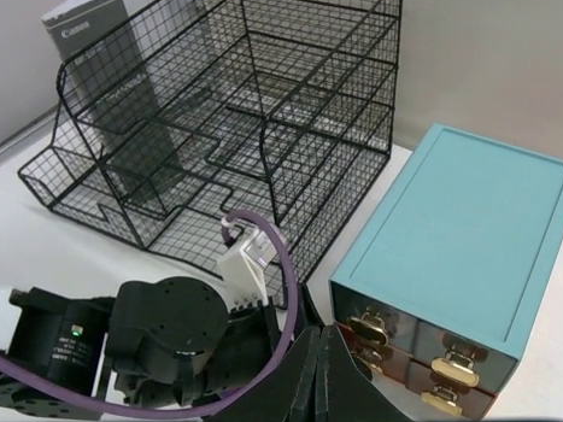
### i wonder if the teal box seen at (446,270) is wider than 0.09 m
Yes.

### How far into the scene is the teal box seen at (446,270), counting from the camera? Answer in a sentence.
The teal box seen at (446,270) appears at a camera distance of 40 cm.

